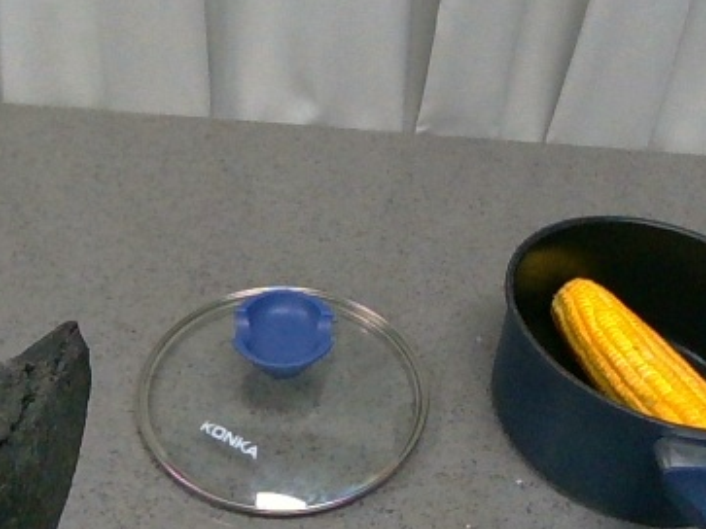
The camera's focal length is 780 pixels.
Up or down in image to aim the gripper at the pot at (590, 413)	down
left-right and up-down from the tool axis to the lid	left by 4 cm / down by 26 cm
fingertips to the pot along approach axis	19 cm
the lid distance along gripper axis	26 cm
